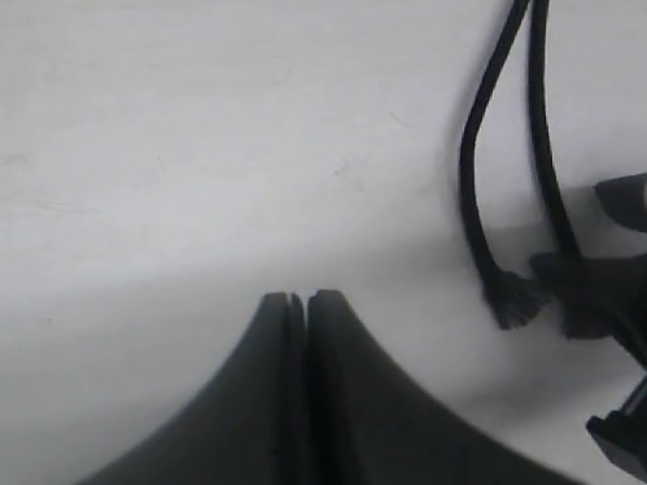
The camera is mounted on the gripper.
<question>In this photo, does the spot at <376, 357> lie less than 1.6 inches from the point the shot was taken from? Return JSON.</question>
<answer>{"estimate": false}</answer>
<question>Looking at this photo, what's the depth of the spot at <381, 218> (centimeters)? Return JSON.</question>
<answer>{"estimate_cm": 28.4}</answer>
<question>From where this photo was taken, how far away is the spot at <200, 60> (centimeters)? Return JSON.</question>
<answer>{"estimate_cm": 26.9}</answer>
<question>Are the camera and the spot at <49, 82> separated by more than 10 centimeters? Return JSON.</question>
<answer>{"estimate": true}</answer>
